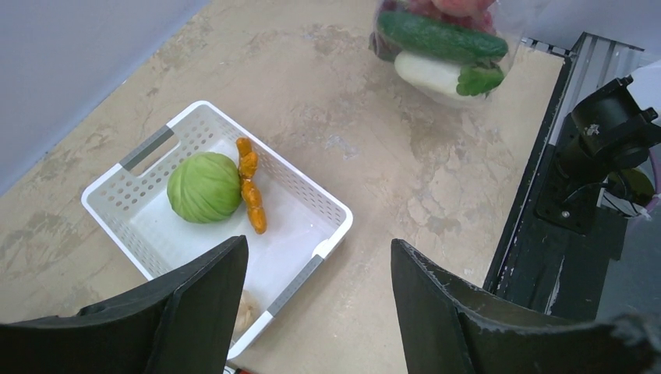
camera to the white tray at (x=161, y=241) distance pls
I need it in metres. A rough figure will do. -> roughly 0.48 m
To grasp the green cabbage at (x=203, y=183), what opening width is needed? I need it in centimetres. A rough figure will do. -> roughly 9 cm
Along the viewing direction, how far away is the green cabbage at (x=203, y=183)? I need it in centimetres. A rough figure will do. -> roughly 42 cm
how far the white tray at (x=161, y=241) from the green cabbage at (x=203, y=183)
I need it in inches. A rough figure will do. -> roughly 5 in
